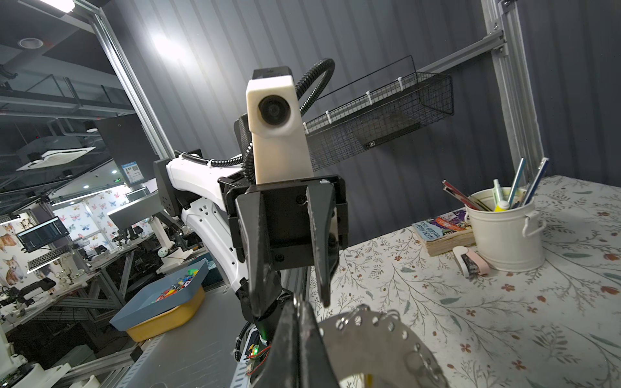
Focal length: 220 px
Of the book near column 443, row 232 and the small stapler near column 471, row 264, the more remote from the camera is the book.
Edge to edge, the small stapler near column 471, row 264 spans 4.5 centimetres.
A string stretched from the book near column 443, row 232 to the small stapler near column 471, row 264 would measure 10.8 centimetres.
